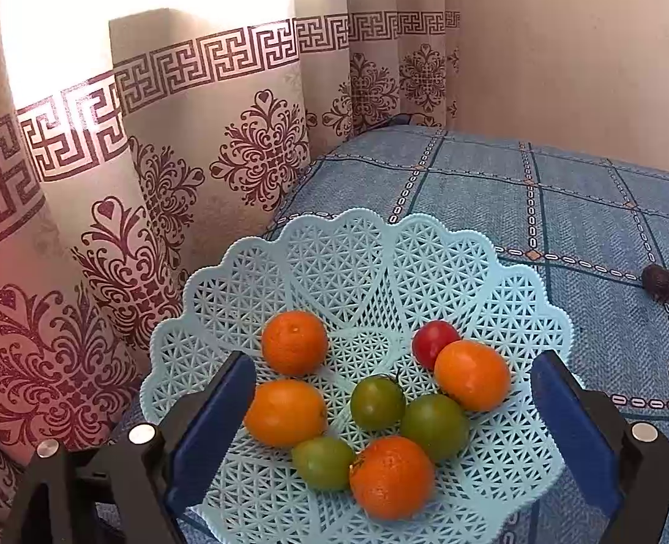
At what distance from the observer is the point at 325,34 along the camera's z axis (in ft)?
1.332

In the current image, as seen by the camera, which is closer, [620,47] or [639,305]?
[639,305]

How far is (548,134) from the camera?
0.934m

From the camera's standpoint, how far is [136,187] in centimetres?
20.7

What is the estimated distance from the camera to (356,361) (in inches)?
8.75

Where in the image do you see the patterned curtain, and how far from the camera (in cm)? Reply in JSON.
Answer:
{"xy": [107, 196], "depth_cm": 18.8}

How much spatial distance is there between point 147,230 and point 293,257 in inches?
3.90

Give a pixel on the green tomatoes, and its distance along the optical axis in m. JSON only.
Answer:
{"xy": [377, 402], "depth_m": 0.173}

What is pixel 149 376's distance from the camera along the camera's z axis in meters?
0.163

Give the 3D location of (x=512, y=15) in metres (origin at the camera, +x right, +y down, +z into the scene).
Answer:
(0.465, -0.708, 0.773)

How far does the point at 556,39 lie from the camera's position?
29.73 inches

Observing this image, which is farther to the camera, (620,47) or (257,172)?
(620,47)

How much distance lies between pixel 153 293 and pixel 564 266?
0.307 meters

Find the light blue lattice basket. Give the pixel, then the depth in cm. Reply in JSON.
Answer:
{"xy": [523, 300], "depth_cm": 19.2}

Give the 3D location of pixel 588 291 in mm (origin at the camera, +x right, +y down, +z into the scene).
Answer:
(192, 17, 240)

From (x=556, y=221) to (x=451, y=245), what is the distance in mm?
152

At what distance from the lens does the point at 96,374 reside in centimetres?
18.3

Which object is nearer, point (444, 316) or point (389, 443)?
point (389, 443)

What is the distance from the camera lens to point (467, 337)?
213 millimetres

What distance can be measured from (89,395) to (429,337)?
204mm
